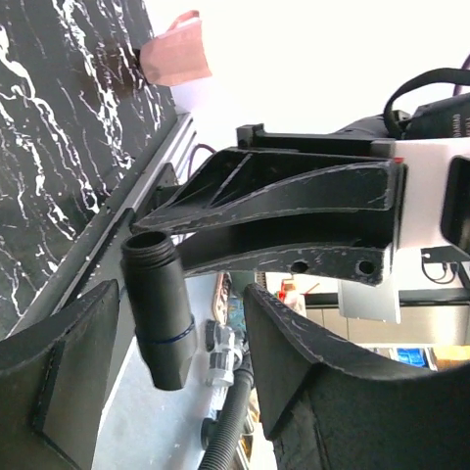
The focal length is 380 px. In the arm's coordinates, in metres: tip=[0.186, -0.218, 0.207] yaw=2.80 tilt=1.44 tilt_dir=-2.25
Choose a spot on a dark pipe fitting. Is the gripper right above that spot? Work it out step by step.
Dark pipe fitting: at (151, 263)
Where the gripper would land: (179, 288)
Offset right in the image ≈ -0.015 m
Offset up in the image ≈ 0.006 m
Image right, in the arm's axes = (cos(yaw), sin(yaw)) = (cos(2.80), sin(2.80)) = (-0.942, 0.335)
Image up, in the arm's axes = (-sin(yaw), cos(yaw)) = (-0.335, -0.942)
Move = offset right * image right + offset up * image up = -0.015 * (-0.942, 0.335) + 0.006 * (-0.335, -0.942) = (0.012, -0.011) m
Goal = tip + move = (0.186, -0.218) + (0.012, -0.011) = (0.198, -0.229) m
Distance to move = sqrt(0.012^2 + (-0.011)^2) = 0.016 m
Lined up (within 0.02 m)? 0.016 < 0.02, so yes
